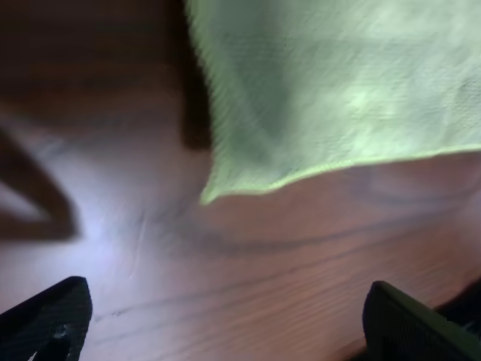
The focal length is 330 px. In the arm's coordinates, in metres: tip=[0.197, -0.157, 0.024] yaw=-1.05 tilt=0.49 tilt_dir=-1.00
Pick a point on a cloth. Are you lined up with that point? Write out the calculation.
Cloth: at (355, 81)
Where the gripper would land: (178, 234)
Gap right in the picture ≈ 0.075 m
Gap up in the picture ≈ 0.053 m
Picture right, in the arm's axes = (cos(yaw), sin(yaw)) = (cos(-1.05), sin(-1.05)) = (0.498, -0.867)
Picture up, in the arm's axes = (-sin(yaw), cos(yaw)) = (0.867, 0.498)
Move = gap right × picture right + gap up × picture up = 0.075 × (0.498, -0.867) + 0.053 × (0.867, 0.498) = (0.083, -0.039) m
Target = tip + move = (0.197, -0.157) + (0.083, -0.039) = (0.280, -0.196) m
Length of the move = √(0.083² + (-0.039)²) = 0.092 m
Lined up (within 0.02 m)? 0.092 ≥ 0.02, so no
